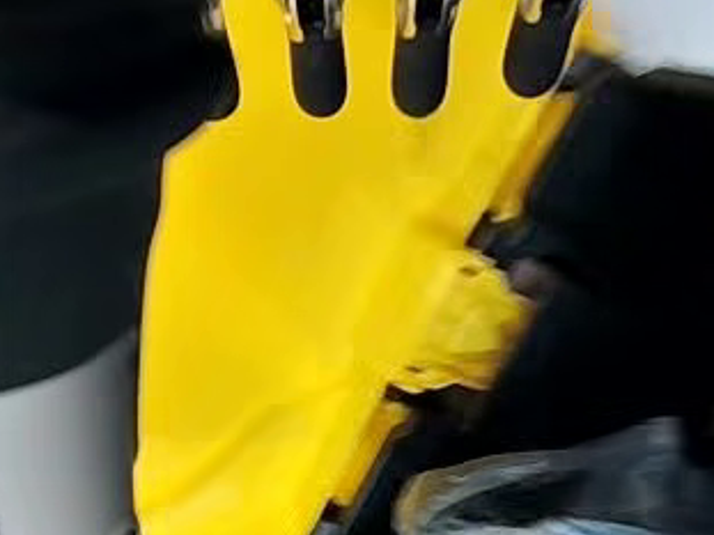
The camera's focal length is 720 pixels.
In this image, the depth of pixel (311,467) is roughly 39.8 cm.
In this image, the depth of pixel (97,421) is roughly 7.6 cm.
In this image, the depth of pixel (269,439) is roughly 37.0 cm.
